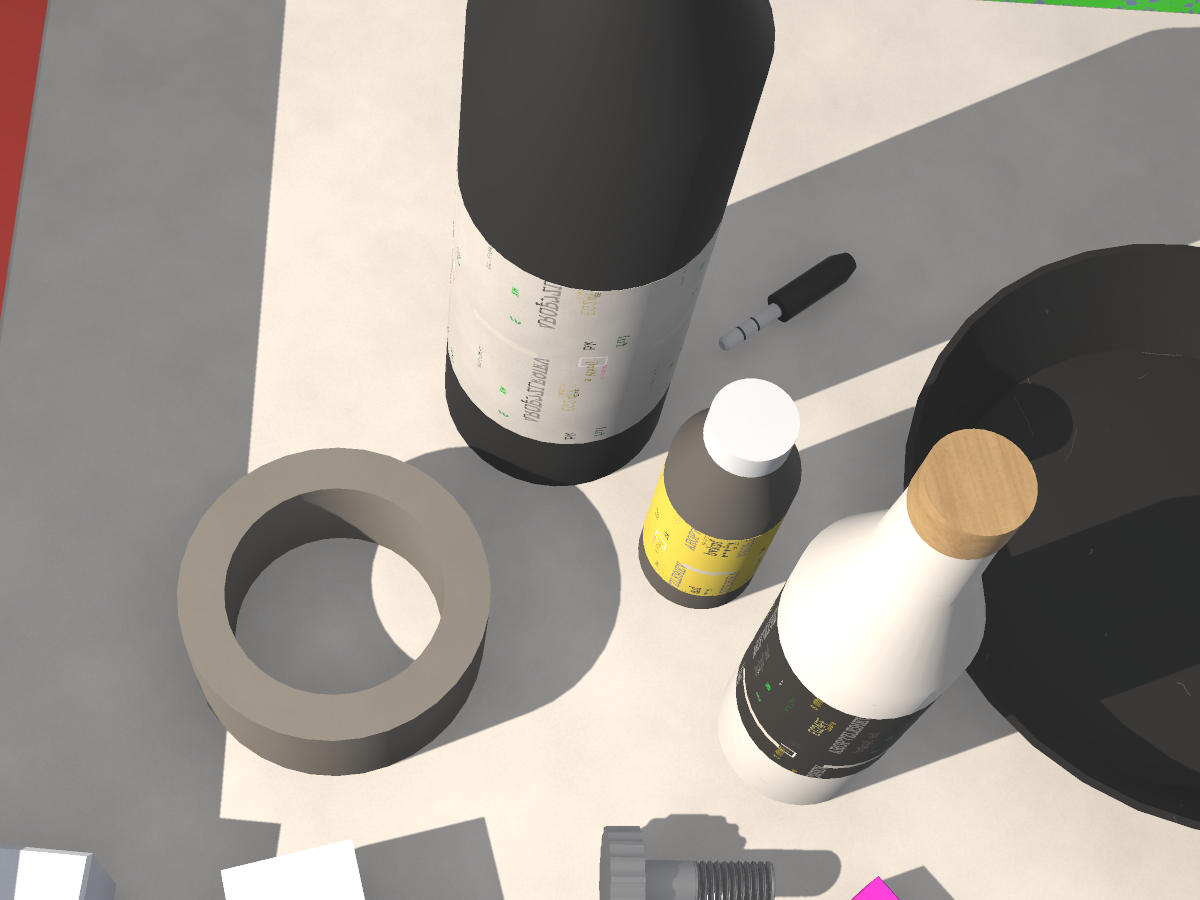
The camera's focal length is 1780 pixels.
Which is nearer in depth, the bottle at 874,624 or the plug at 795,297? Tell me briefly.

Pretty sure it's the bottle.

What's the range from the camera to the surface at 306,492? Answer in cm. Tell me briefly.

63 centimeters.

the depth at the surface at 1155,665? Answer in cm. Tell me briefly.

69 centimeters or so.

Estimate the extra distance from the camera to the surface at 789,17 compared with the surface at 455,575. Answer in cm. Tell me briefly.

18 centimeters farther.

what is distance of the surface at 1074,489 to the camera
Answer in cm. Tell me briefly.

Somewhere near 72 centimeters.

What depth would a depth sensor at the camera report for the surface at 213,716? Answer in cm. Tell me briefly.

I'd estimate 64 centimeters.

